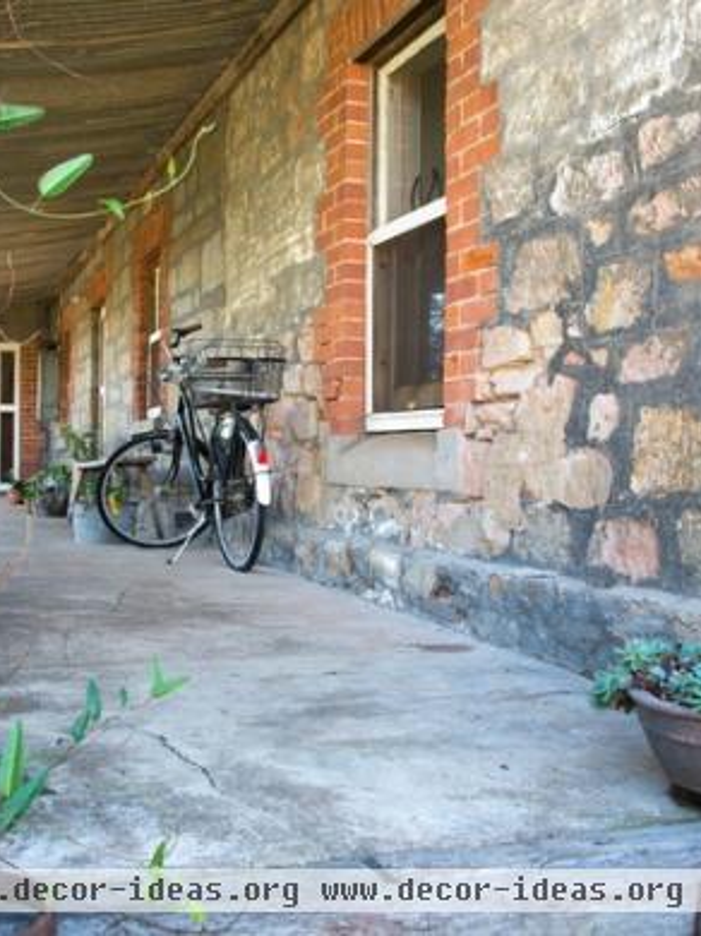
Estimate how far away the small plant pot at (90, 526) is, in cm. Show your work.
Endpoints: (72, 539), (118, 539)
Actual size ≈ 28.5 cm
Size in pixels = 118 − 72 = 46 px
Focal length ≈ 1020 px
Distance = focal length × actual size ÷ size in pixels = 1020 × 28.5 ÷ 46 = 632.0 cm
